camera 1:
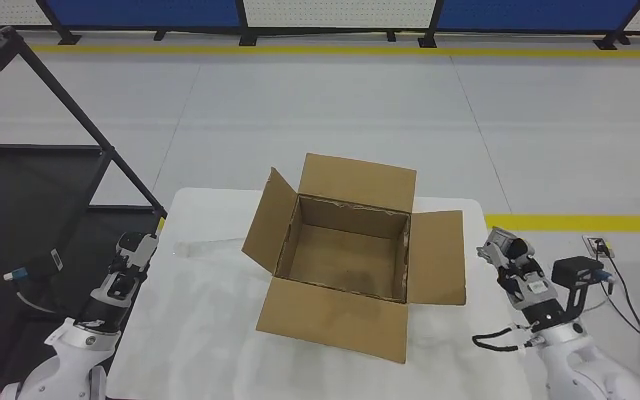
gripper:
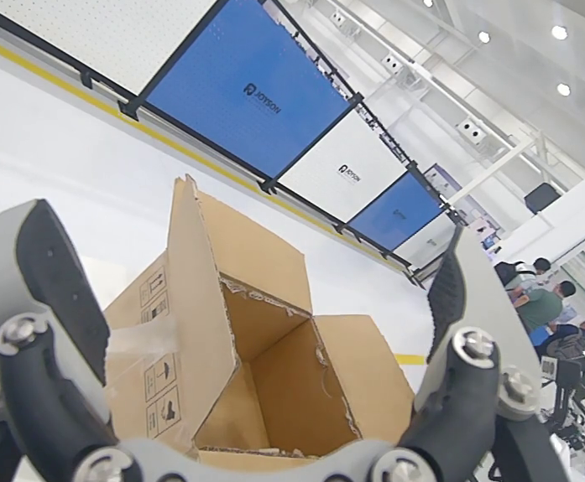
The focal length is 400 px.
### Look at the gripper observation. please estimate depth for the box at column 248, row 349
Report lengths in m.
0.70 meters

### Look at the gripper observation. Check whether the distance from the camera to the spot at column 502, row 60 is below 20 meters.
yes

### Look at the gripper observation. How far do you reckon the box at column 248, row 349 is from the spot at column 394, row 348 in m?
3.11 meters

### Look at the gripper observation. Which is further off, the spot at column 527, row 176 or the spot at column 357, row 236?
the spot at column 527, row 176

